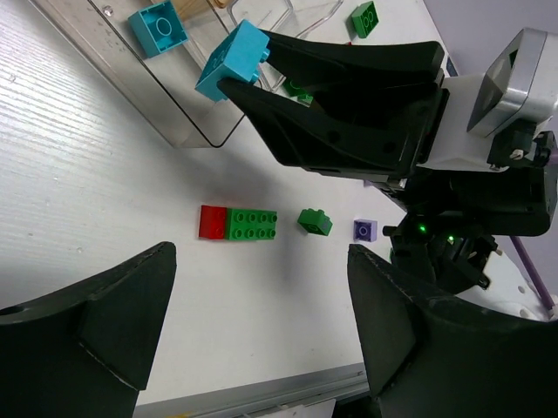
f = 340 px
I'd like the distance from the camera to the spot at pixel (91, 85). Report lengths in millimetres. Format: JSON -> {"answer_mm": 255}
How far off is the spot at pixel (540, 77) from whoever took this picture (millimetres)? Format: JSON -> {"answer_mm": 151}
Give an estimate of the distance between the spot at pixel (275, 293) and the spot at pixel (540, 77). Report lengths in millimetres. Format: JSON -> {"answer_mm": 344}
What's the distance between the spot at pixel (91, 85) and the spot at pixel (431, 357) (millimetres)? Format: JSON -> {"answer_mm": 279}
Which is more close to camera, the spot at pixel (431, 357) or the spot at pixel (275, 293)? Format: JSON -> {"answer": "spot at pixel (431, 357)"}
